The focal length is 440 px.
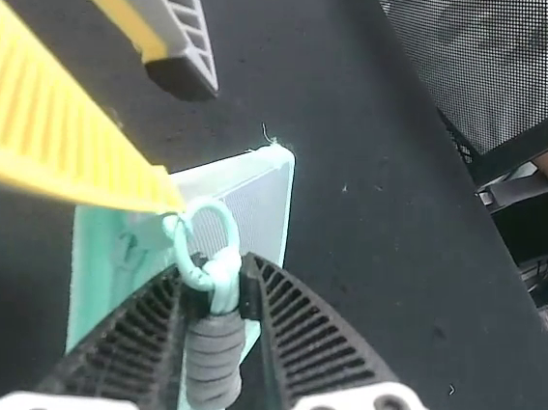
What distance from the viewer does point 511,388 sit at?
39.6cm

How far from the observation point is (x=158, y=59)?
0.10 m

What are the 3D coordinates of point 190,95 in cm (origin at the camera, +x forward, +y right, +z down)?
(11.1, -2.1, -2.8)

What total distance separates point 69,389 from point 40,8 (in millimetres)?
358

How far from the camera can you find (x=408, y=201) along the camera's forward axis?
0.43m

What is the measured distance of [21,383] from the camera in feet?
0.78

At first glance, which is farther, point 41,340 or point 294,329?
point 41,340

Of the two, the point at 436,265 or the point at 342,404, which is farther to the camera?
the point at 436,265

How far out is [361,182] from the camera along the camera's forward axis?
416 millimetres

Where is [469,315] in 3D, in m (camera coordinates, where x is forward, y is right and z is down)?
(0.408, 0.177, 0.101)

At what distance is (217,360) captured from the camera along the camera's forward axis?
0.11m

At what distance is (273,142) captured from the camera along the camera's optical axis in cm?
38.8

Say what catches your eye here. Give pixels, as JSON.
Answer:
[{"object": "mesh chair", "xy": [496, 65]}, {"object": "teal mesh pouch", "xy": [255, 200]}]

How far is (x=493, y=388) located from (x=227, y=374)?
35.4cm

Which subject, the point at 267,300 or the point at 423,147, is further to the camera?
the point at 423,147

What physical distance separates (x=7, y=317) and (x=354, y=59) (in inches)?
16.09

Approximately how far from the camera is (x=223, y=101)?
15.07 inches

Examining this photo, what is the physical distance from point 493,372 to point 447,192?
0.18 m
